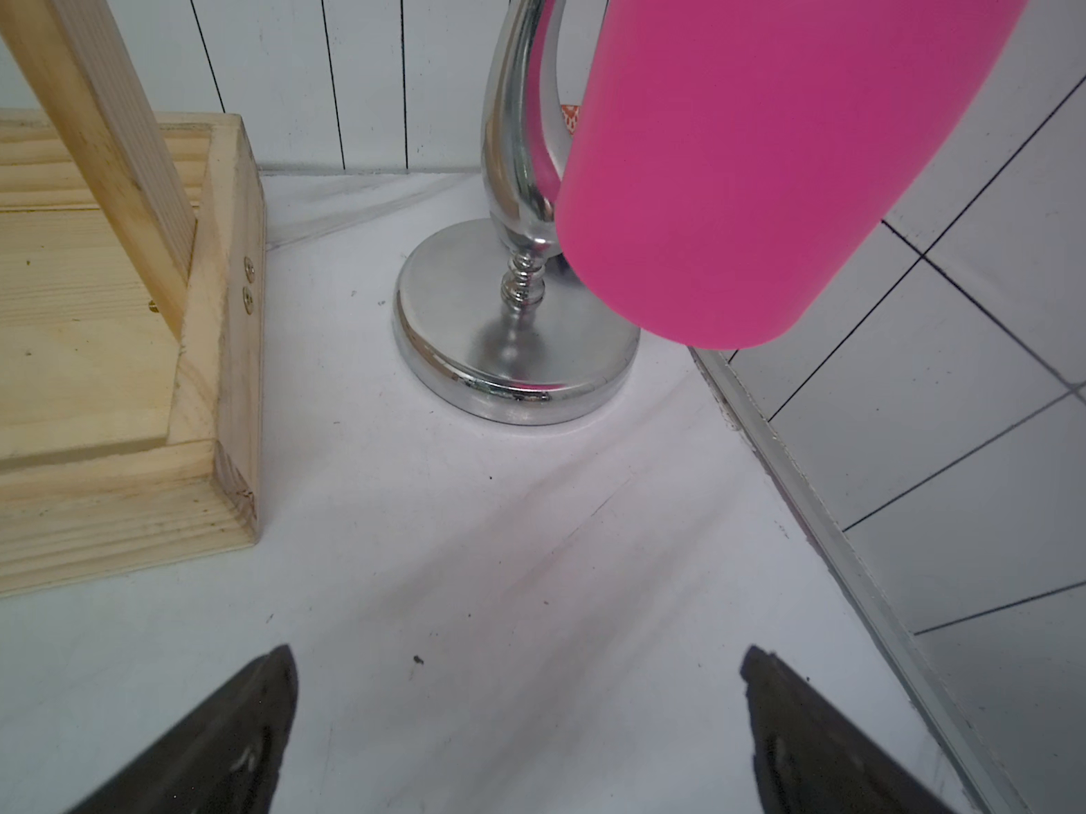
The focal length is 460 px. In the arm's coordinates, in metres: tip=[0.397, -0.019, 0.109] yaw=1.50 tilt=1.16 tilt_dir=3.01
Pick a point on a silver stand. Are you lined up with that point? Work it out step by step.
Silver stand: at (511, 360)
Where the gripper would land if lowered straight down: (482, 745)
Offset right in the image ≈ 0.004 m
Offset up in the image ≈ 0.157 m
Image right, in the arm's axes = (cos(yaw), sin(yaw)) = (cos(1.50), sin(1.50)) = (0.071, 0.997)
Image up, in the arm's axes = (-sin(yaw), cos(yaw)) = (-0.997, 0.071)
Move = offset right × image right + offset up × image up = 0.004 × (0.071, 0.997) + 0.157 × (-0.997, 0.071) = (-0.156, 0.015) m
New position = tip + move = (0.397, -0.019) + (-0.156, 0.015) = (0.241, -0.004) m
Length of the move = √((-0.156)² + 0.015²) = 0.157 m
Lined up (within 0.02 m)? 0.157 ≥ 0.02, so no
